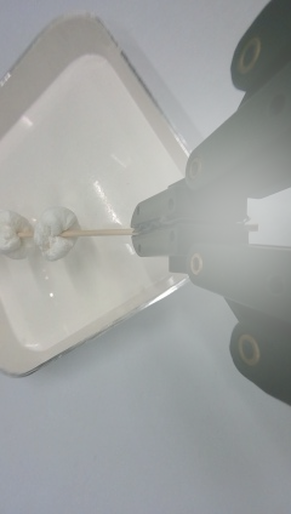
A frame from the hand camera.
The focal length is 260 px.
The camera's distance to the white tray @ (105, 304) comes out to five inches.
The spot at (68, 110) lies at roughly six inches from the camera.
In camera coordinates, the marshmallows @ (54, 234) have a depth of four inches.
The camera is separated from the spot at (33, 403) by six inches.
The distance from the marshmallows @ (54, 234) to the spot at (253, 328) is three inches.
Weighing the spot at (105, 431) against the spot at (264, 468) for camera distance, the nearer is the spot at (264, 468).
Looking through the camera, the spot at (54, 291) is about six inches away.
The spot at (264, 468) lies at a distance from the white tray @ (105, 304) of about four inches.
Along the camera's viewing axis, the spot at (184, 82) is five inches out.
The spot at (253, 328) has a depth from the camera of two inches.
